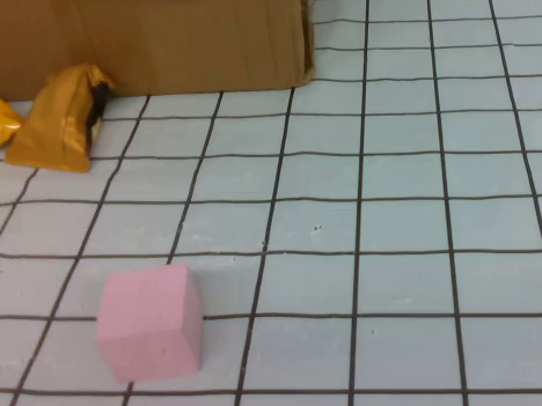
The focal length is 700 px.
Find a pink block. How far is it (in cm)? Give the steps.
Position in the image: (151, 317)
Edge pixels: (142, 271), (157, 378)
Size in the image = √((157 − 142)² + (378 − 271)²) = 108 px
Physical size ≈ 4.8 cm
Distance from the camera = focal length × physical size / size in the image = 700 × 4.8 / 108 = 31.1 cm
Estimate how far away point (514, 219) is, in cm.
39.2
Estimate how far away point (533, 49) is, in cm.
52.3
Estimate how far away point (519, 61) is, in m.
0.51
